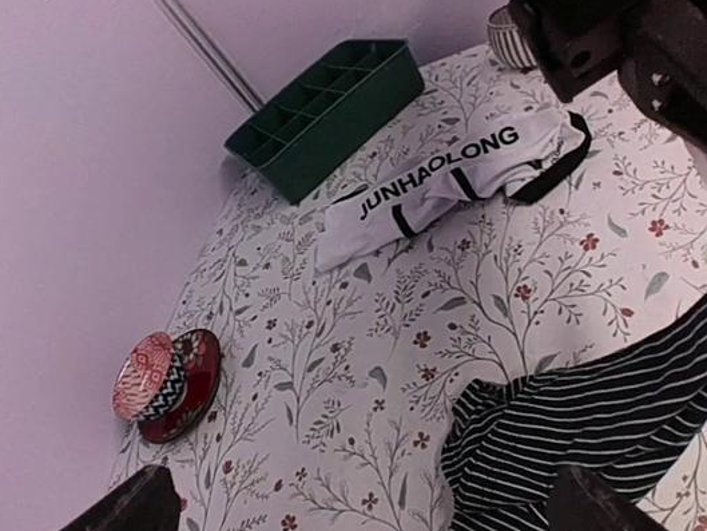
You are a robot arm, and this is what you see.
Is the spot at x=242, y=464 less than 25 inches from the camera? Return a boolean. true
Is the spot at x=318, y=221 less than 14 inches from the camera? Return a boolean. false
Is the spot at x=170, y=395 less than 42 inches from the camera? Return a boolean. true
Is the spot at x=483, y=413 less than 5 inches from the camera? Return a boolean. false
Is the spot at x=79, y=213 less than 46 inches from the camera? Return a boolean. true
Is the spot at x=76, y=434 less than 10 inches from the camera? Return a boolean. false
